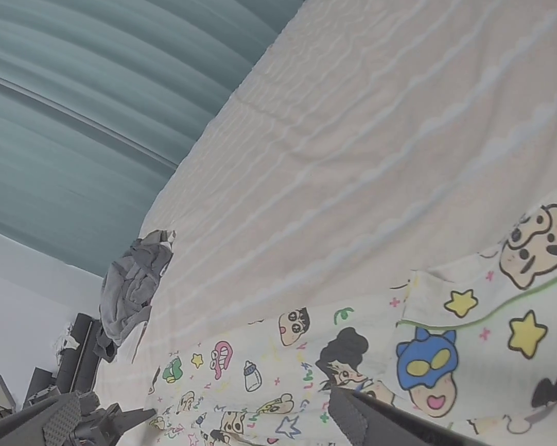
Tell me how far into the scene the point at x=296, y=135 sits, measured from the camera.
47.4cm.
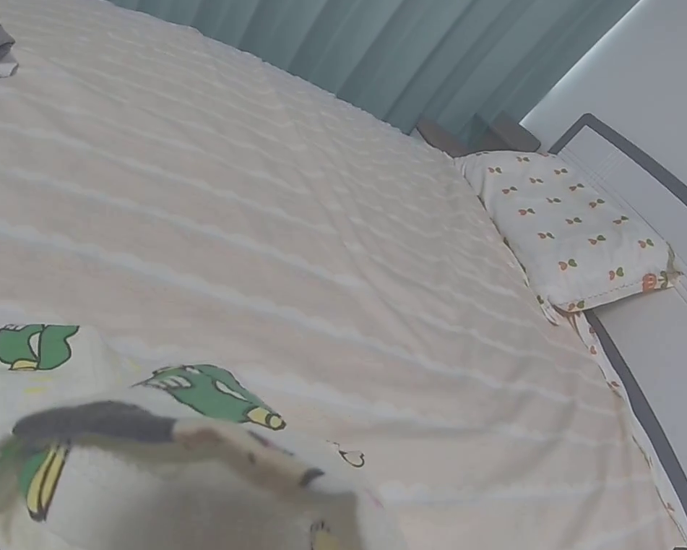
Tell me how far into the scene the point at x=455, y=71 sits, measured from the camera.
143.5cm.
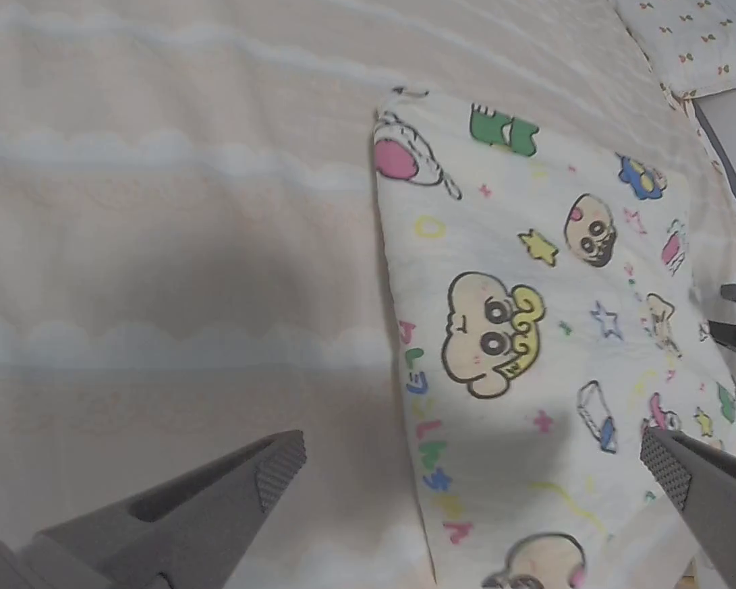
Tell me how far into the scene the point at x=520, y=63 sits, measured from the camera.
26.3cm.
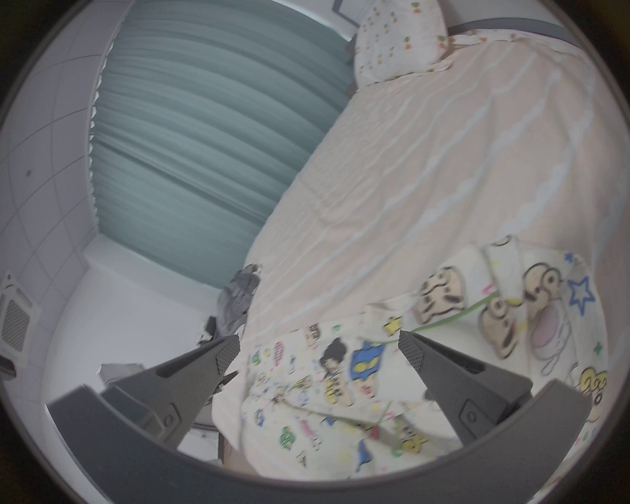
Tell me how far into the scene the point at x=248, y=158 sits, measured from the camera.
128.7cm.
